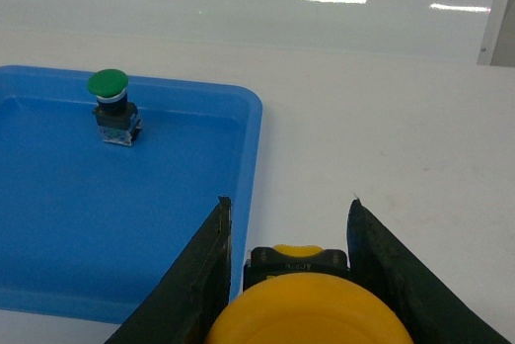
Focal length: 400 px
Width-wise, the green button comes in at 3.8 cm.
Out of the green button and the yellow-capped pushbutton near (300, 312), the one further from the camera is the green button.
